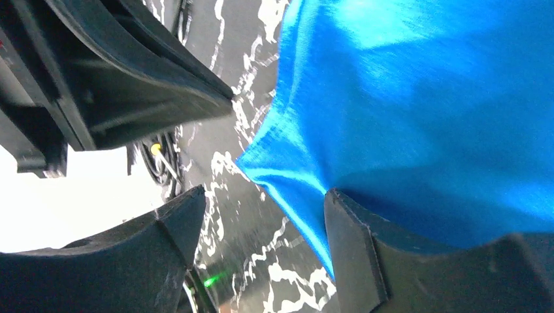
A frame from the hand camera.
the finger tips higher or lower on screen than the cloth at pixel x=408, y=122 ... lower
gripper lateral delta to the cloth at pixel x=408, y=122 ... 58 mm to the right
